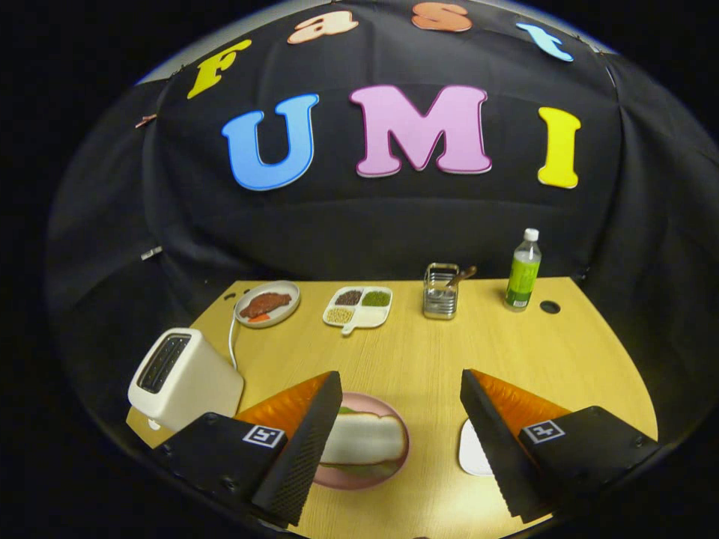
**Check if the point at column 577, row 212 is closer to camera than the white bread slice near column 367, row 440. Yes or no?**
No

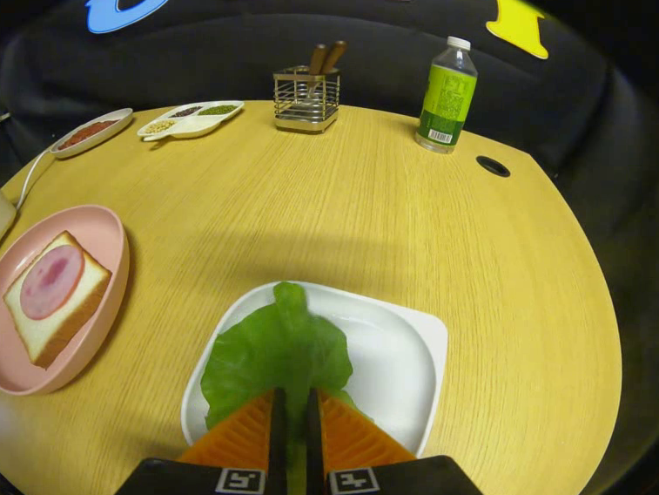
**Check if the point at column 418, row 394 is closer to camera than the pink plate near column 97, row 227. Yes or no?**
Yes

